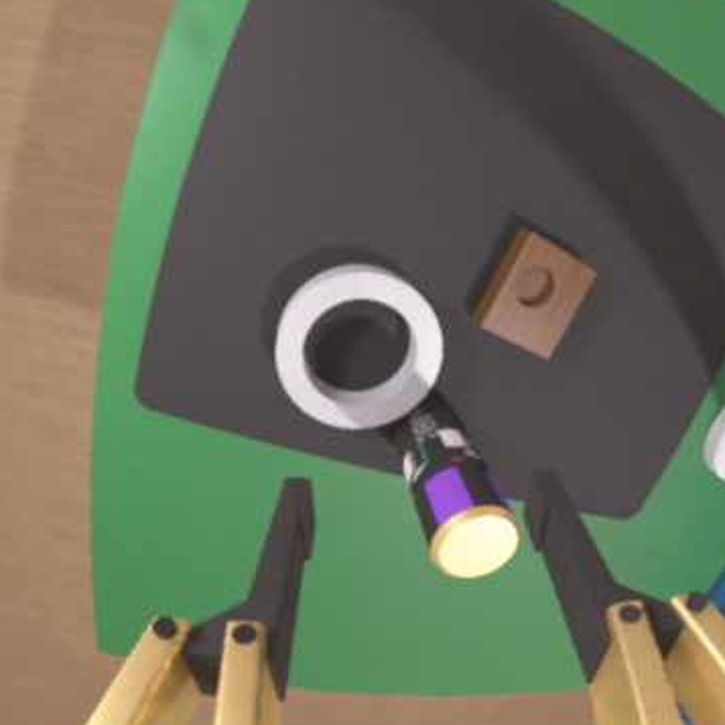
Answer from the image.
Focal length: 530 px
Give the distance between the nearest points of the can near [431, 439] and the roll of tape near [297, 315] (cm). roughly 1.1 centimetres
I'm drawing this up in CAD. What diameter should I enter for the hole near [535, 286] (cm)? roughly 3.0 centimetres
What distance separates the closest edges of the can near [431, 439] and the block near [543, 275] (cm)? roughly 6.7 centimetres
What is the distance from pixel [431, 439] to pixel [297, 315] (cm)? roughly 11.8 centimetres
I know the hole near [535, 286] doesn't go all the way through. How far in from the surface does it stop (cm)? roughly 0.8 centimetres
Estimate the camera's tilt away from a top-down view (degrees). roughly 23°
